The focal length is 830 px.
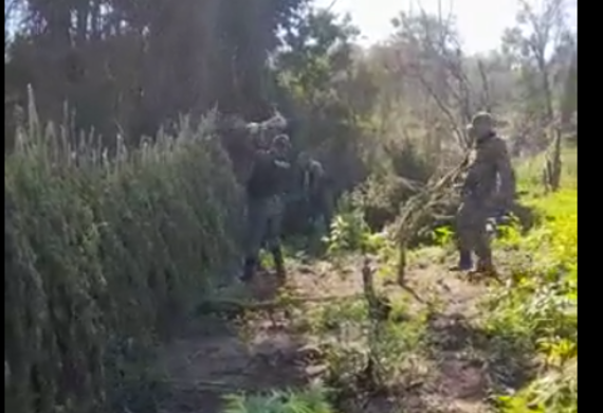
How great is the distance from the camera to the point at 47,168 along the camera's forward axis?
204 centimetres

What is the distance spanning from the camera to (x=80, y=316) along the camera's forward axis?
6.57 ft

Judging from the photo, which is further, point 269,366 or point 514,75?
point 514,75

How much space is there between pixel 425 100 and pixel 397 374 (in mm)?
4588

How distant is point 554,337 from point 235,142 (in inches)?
110

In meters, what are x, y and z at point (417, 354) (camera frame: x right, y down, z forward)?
(0.44, 0.56, 3.18)

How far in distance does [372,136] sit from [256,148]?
313 centimetres

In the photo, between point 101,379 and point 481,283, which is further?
point 481,283

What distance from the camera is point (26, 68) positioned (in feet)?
8.30

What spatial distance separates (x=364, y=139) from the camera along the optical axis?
310 inches

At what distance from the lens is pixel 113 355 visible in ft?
8.02

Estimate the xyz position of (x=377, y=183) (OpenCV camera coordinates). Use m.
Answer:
(0.63, -0.19, 6.93)

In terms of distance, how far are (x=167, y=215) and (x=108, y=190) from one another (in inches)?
22.2

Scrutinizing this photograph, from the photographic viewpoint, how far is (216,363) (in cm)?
328

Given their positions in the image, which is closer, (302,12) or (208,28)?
(208,28)

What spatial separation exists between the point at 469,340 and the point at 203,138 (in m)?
1.79

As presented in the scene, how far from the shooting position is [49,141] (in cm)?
218

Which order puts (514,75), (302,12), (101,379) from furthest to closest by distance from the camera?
1. (302,12)
2. (514,75)
3. (101,379)

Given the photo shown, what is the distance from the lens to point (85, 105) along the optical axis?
15.2 feet

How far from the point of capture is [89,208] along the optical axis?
2363 mm

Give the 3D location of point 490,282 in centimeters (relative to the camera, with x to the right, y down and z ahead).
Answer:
(97, 39, 427)

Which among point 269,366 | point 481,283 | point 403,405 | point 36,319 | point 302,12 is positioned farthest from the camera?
point 302,12

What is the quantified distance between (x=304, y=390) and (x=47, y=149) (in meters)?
1.09
